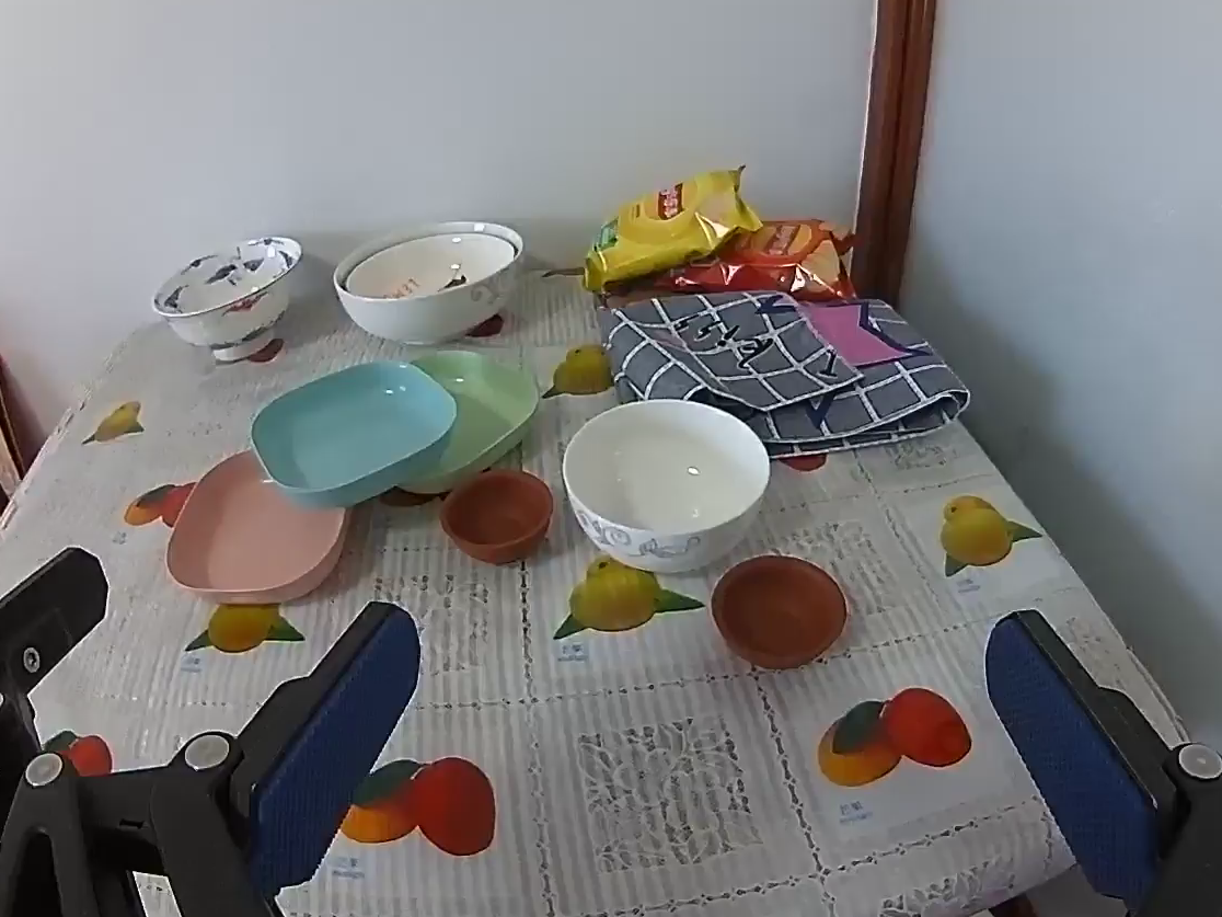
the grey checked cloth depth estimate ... 53.2cm
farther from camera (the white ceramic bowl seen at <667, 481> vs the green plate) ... the green plate
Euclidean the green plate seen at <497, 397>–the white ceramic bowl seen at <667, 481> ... 18.4cm
